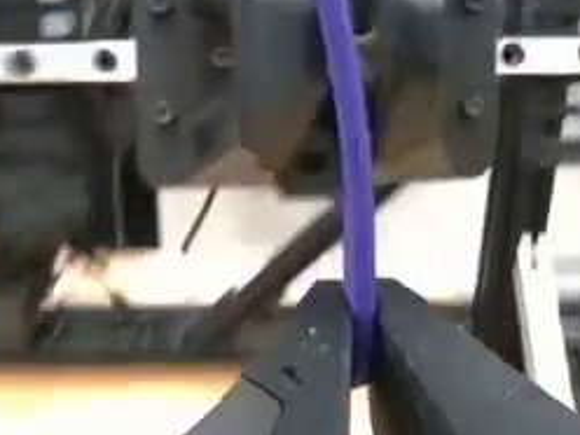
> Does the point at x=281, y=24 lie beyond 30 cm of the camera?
no
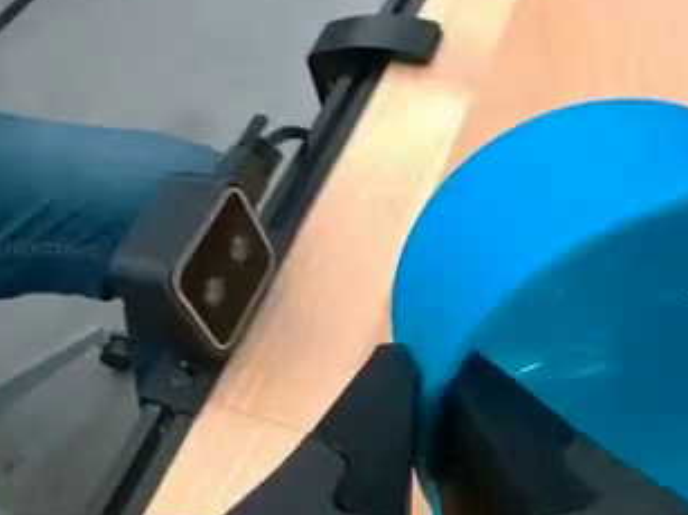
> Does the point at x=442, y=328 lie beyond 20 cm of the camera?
no
